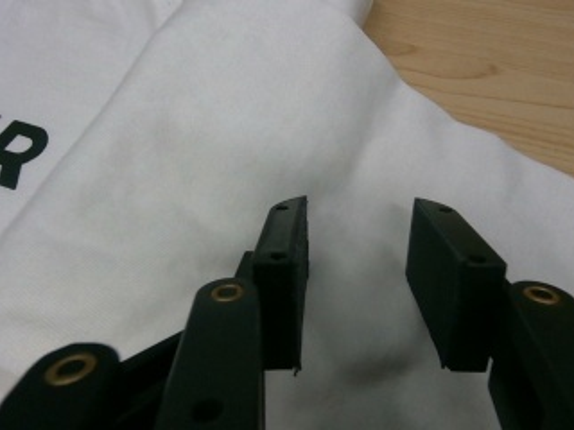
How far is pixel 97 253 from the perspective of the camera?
0.113m

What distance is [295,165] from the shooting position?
12.5 centimetres

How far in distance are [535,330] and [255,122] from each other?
0.326ft

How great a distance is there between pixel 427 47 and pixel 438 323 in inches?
4.94

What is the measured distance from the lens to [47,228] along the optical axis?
0.114m

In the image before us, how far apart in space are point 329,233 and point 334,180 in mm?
20

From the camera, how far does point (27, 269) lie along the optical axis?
0.110 metres

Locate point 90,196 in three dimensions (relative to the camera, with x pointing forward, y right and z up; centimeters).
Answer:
(11.8, -5.7, 0.5)

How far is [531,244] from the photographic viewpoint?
0.111 metres

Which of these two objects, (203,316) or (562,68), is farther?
(562,68)

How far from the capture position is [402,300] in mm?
103

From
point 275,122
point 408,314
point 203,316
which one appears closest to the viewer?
point 203,316

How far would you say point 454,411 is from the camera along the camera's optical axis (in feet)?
0.263

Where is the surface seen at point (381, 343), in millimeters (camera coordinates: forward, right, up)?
(100, 25, -34)

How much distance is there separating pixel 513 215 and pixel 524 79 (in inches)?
2.56

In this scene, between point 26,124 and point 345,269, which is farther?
point 26,124

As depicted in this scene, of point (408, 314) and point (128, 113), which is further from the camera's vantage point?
point (128, 113)

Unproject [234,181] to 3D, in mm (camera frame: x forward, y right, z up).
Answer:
(122, -16, 10)

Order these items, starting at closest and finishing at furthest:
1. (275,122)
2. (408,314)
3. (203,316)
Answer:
(203,316)
(408,314)
(275,122)

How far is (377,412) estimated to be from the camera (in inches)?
3.70

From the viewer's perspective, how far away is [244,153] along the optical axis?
12.5 centimetres

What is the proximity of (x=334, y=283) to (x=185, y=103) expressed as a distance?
77 millimetres
